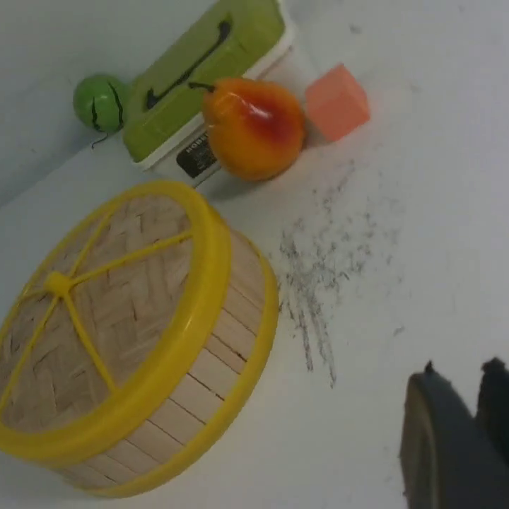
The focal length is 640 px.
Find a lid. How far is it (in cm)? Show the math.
Location: (107, 326)
Edges: (12, 453), (202, 199)
Size in the image = √((202 - 12)² + (453 - 199)²) = 317 px
Physical size ≈ 21.3 cm
Depth = focal length × physical size / size in the image = 640 × 21.3 / 317 = 43.0 cm
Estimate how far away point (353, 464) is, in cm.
34.3
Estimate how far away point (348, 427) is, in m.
0.358
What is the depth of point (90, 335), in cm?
41.5
